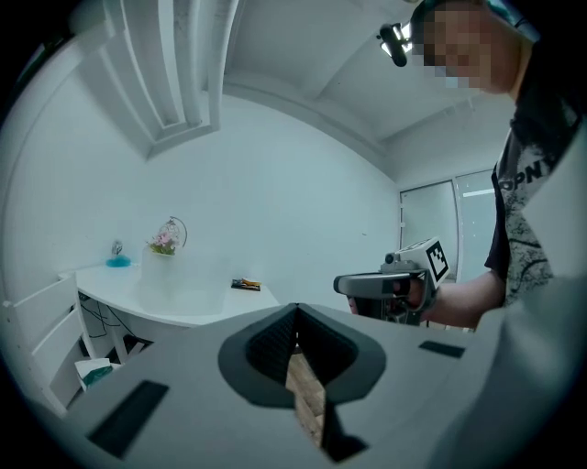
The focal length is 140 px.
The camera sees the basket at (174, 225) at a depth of 0.731 metres.
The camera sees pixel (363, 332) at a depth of 0.056 metres.
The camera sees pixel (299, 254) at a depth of 1.230 metres.
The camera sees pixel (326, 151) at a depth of 1.427 metres.
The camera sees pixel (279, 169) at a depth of 1.192 metres.
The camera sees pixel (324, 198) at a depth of 1.372 metres.
